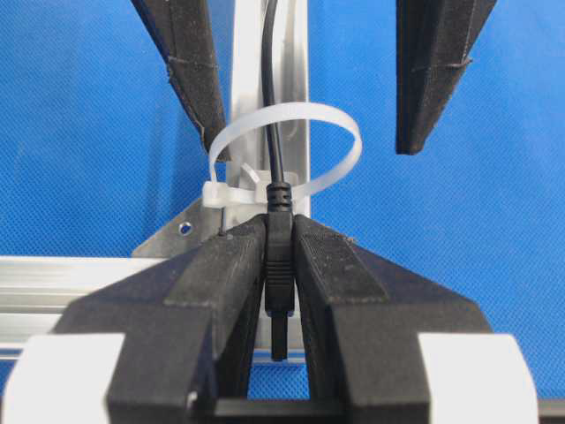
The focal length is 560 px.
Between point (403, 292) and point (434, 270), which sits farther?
point (434, 270)

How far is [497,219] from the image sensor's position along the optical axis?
8.80 inches

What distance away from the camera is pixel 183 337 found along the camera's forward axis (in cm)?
6.9

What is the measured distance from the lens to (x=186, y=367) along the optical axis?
65mm

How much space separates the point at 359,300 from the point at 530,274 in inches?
6.36

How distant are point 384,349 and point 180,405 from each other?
0.082 feet

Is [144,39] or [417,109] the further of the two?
[144,39]

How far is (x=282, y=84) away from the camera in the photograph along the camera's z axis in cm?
20.0

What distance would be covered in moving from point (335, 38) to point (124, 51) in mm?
96

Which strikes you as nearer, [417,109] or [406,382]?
[406,382]

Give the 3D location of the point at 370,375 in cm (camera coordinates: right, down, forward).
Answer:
(1.1, 1.9, 6.4)

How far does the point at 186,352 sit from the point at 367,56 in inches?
8.45

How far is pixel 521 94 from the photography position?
252 mm

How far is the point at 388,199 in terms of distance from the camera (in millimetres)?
224

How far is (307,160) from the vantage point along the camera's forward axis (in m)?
0.185

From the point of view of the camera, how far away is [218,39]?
25.1cm

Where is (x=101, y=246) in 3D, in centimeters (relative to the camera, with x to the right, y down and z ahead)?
(-6.3, 1.4, 20.6)

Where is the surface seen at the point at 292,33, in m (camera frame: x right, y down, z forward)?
(0.008, -0.066, 0.212)

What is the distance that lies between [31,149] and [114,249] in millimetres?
56

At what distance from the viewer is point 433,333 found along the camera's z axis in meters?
0.069

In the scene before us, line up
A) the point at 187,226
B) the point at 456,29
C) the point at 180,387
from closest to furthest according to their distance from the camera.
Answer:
the point at 180,387, the point at 456,29, the point at 187,226

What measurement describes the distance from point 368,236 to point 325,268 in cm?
12.0

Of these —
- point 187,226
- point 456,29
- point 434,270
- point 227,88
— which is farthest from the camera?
point 227,88
